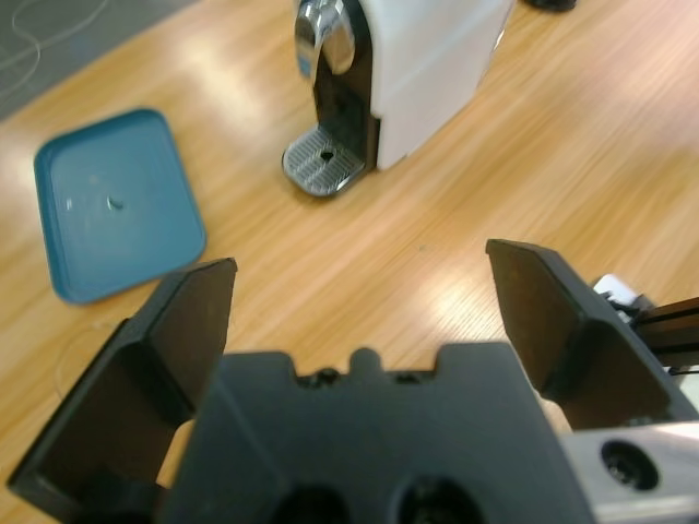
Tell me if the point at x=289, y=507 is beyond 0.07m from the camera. no
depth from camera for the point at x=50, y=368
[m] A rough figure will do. 0.33
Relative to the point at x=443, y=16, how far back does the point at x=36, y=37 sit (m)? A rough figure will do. 1.19
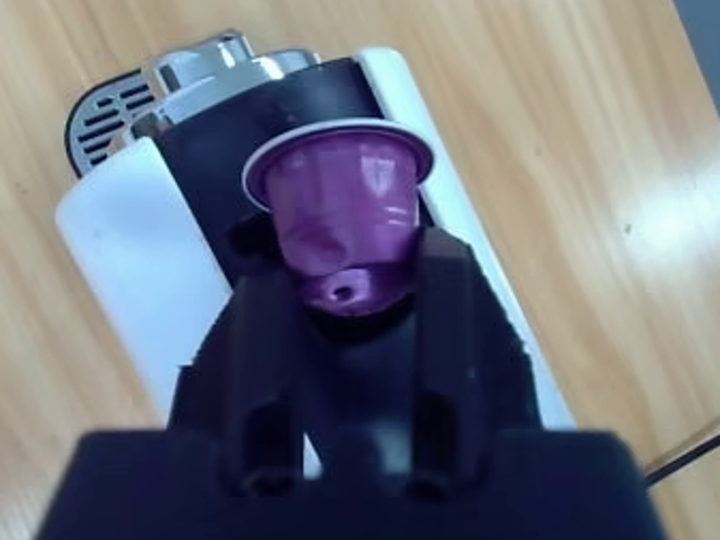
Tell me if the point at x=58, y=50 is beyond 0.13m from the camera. yes
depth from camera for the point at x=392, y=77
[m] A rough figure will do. 0.15
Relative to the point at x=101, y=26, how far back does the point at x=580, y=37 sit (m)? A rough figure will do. 0.09
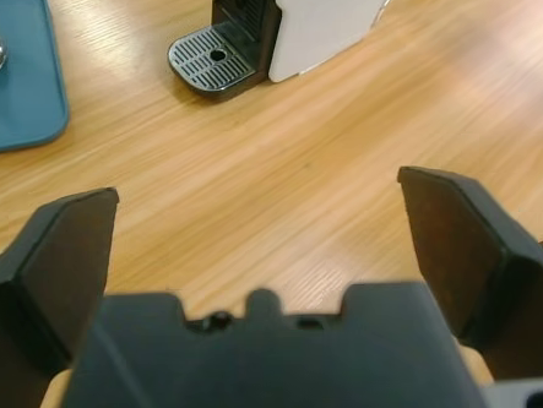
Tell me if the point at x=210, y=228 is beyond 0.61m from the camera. no
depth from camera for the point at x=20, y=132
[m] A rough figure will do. 0.35
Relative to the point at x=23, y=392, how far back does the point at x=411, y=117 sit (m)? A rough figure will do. 0.39
